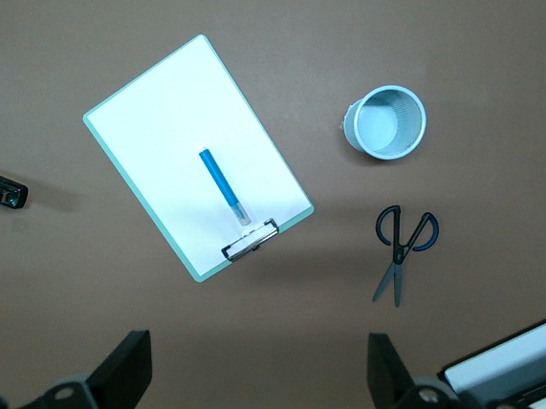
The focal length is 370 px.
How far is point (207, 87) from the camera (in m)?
0.543
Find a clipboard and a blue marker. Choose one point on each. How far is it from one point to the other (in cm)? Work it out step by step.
Clipboard: at (184, 108), depth ≈ 54.8 cm
Blue marker: at (207, 158), depth ≈ 54.3 cm
Offset across the image ≈ 8.3 cm
Depth offset = 54.8 − 54.3 = 0.5 cm
Total distance = √(offset across the image² + depth offset²) = √(8.3² + 0.5²) = 8.3 cm
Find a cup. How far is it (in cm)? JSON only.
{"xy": [383, 124], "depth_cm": 54.5}
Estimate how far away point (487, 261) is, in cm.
58.4
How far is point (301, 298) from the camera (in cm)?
59.5
